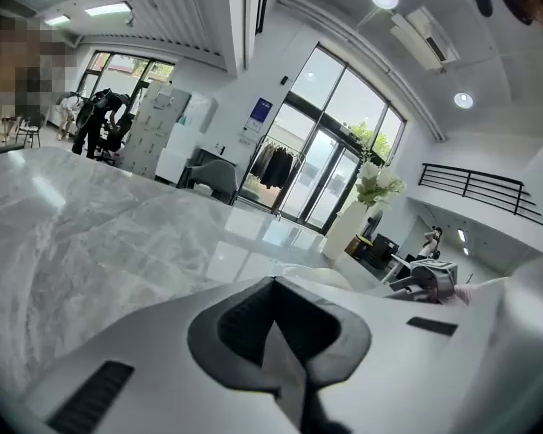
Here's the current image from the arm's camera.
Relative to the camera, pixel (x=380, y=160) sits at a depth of 3.52 m.
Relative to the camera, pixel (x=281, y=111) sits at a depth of 2.81 m.
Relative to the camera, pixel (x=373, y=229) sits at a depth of 3.67 m.
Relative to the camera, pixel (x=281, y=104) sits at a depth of 2.57 m.
